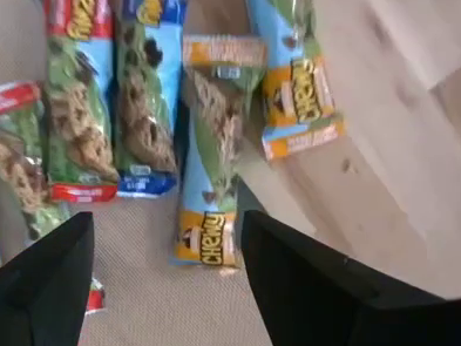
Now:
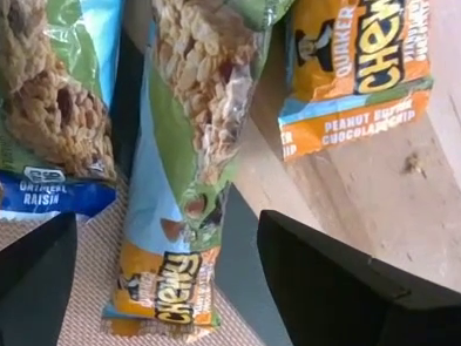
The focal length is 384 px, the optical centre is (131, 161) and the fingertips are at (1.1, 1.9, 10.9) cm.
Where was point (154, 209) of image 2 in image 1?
[197, 187]
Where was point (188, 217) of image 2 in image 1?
[216, 189]
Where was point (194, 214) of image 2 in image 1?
[219, 187]
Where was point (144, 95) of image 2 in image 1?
[191, 127]
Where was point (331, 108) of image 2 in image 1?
[288, 131]
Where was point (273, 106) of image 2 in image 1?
[259, 132]
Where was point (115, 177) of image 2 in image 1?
[176, 171]
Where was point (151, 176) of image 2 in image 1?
[196, 168]
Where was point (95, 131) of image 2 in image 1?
[166, 146]
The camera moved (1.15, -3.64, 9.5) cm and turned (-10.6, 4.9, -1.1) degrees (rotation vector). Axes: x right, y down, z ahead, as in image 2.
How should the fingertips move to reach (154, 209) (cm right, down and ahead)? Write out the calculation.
Same point in image 1: (197, 187)
Lens distortion: small
Without the rotation = (197, 187) rotated by (10.6, -4.9, 1.1) degrees = (164, 117)
Parallax in y = 117 - 209 = -92 px
Pixels from centre = 117 - 161 = -44 px
Depth = (focal length · move down - pixels from centre · move ahead) / parallax = (384 · (-3.64) - (-44) · 9.5) / (-92) = (-1397.76 - (-418)) / (-92) = -979.76 / (-92) = 10.6 cm
Right of the camera = (x - centre x) · depth / focal length = (154 - 131) · 10.6 / 384 = 0.6 cm
Down from the camera = (y - centre y) · depth / focal length = (209 - 161) · 10.6 / 384 = 1.3 cm
From the fingertips = (right, down, depth) - fingertips = (0.6, 1.3, 10.6) - (1.1, 1.9, 10.9) = (-0.5, -0.6, -0.3) cm
Between the fingers? yes
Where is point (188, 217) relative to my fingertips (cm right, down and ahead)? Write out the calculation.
Same point in image 1: (216, 189)
Lens distortion: small
Without the rotation = (216, 189) rotated by (10.6, -4.9, 1.1) degrees = (182, 119)
Parallax in y = 119 - 217 = -98 px
Pixels from centre = 119 - 161 = -42 px
Depth = (focal length · move down - pixels from centre · move ahead) / parallax = (384 · (-3.64) - (-42) · 9.5) / (-98) = (-1397.76 - (-399)) / (-98) = -998.76 / (-98) = 10.2 cm
Right of the camera = (x - centre x) · depth / focal length = (188 - 131) · 10.2 / 384 = 1.5 cm
Down from the camera = (y - centre y) · depth / focal length = (217 - 161) · 10.2 / 384 = 1.5 cm
From the fingertips = (right, down, depth) - fingertips = (1.5, 1.5, 10.2) - (1.1, 1.9, 10.9) = (0.4, -0.4, -0.7) cm
Between the fingers? yes
